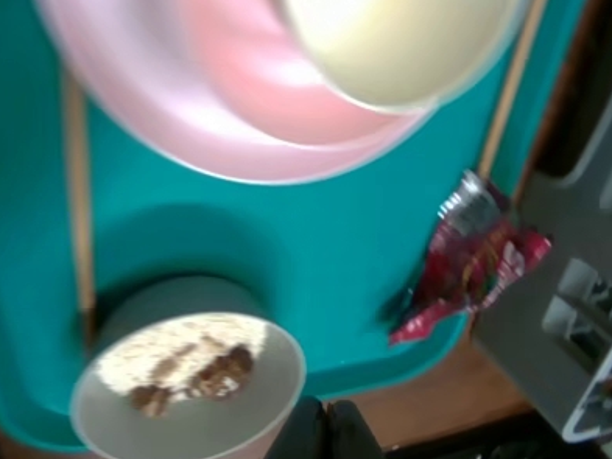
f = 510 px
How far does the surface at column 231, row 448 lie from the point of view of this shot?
29.9 centimeters
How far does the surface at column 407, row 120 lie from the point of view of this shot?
24.7 centimeters
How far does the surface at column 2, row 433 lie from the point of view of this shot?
30.3 centimeters
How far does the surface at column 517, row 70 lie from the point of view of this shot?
27.3 centimeters
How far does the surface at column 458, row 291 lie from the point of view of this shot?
31.0 centimeters
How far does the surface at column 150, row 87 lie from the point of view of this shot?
21.2 centimeters
